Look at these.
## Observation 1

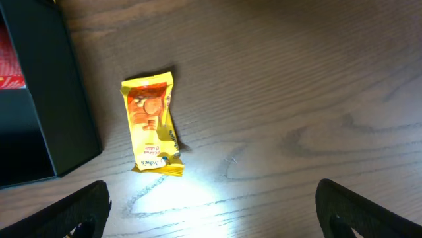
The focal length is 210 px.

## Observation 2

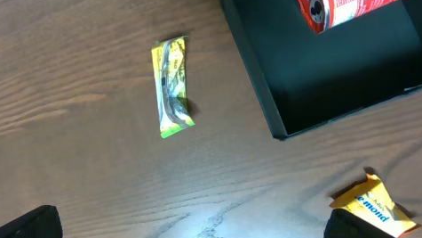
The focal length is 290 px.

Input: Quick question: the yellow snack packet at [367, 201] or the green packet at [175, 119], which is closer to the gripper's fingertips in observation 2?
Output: the green packet
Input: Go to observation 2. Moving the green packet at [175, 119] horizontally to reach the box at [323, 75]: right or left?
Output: right
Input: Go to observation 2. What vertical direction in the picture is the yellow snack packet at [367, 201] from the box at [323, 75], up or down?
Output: down
